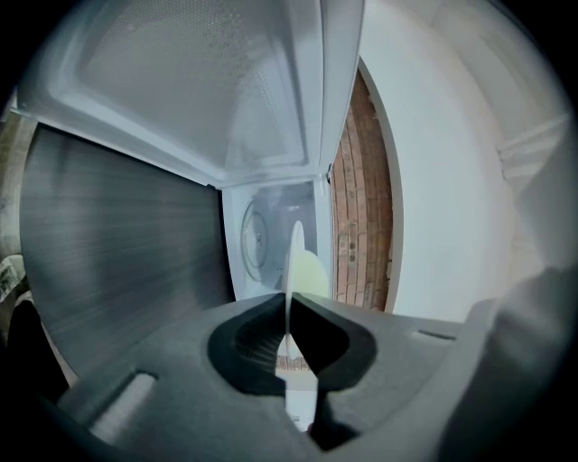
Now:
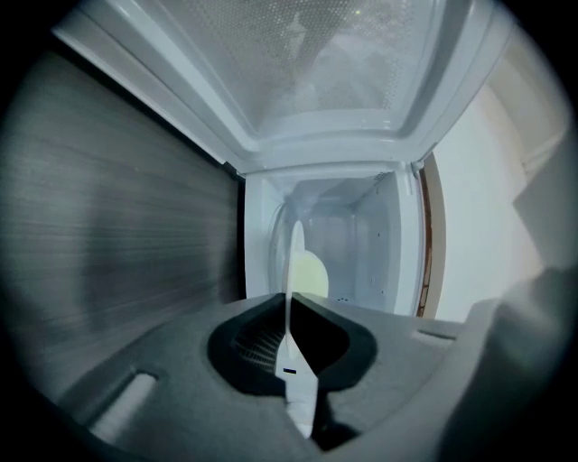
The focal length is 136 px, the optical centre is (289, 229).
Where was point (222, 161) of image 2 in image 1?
[205, 184]
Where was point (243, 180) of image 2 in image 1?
[220, 191]
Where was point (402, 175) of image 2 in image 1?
[318, 182]
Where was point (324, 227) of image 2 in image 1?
[290, 214]
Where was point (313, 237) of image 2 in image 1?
[281, 223]
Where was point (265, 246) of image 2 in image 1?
[238, 232]
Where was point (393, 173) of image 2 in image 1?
[312, 181]
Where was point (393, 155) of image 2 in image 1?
[309, 172]
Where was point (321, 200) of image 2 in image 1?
[284, 194]
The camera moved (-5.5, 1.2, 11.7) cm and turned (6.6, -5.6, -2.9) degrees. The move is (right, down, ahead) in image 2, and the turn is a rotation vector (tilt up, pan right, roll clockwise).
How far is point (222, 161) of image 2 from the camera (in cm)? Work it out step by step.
Same point in image 1: (205, 184)
Lens distortion: too large to triangulate
Depth by eye ~ 14.5 cm
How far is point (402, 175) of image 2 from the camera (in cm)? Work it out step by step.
Same point in image 1: (318, 182)
Lens distortion: too large to triangulate
Depth by eye ~ 13.9 cm
